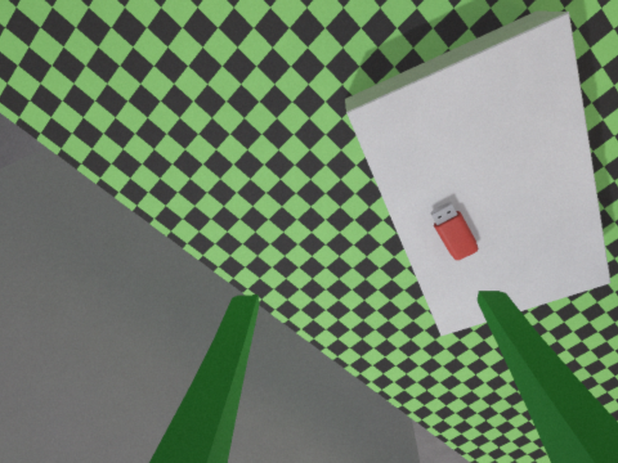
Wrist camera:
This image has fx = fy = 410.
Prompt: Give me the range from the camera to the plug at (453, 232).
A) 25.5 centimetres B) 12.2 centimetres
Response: A) 25.5 centimetres

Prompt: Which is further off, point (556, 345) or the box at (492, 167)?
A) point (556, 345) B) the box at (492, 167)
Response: A) point (556, 345)

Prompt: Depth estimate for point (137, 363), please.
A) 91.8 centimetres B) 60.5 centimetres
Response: B) 60.5 centimetres

